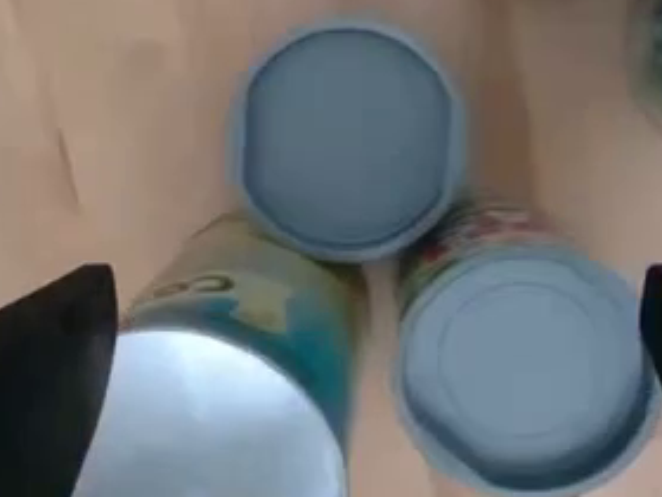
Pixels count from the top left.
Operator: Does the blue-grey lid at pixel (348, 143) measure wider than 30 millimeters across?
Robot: yes
